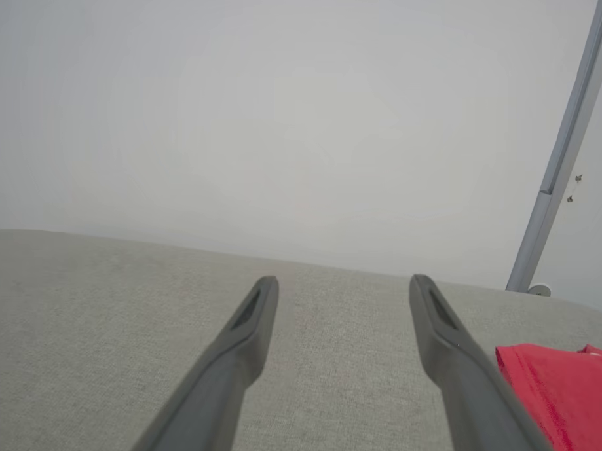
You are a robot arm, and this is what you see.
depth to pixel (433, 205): 55.6 cm
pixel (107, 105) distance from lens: 62.2 cm
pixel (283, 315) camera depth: 35.0 cm
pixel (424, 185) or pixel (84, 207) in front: Pixel (424, 185)
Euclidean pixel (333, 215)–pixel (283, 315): 29.5 cm
